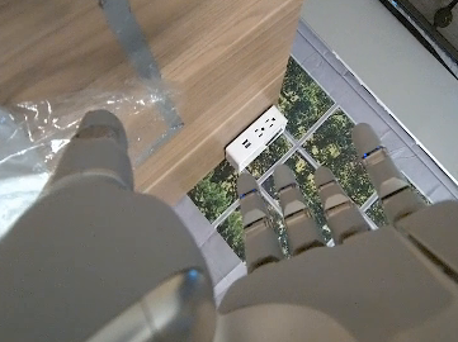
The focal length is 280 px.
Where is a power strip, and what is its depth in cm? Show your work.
Position in the image: (242, 151)
Edges: (229, 163), (281, 114)
Size in the image = sqrt((281 - 229)^2 + (163 - 114)^2) = 71 px
Physical size ≈ 14.3 cm
Distance from the camera = focal length * physical size / size in the image = 280 * 14.3 / 71 = 56.4 cm
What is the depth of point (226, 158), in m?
0.63
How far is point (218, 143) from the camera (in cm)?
52.5
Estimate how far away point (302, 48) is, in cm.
67.3
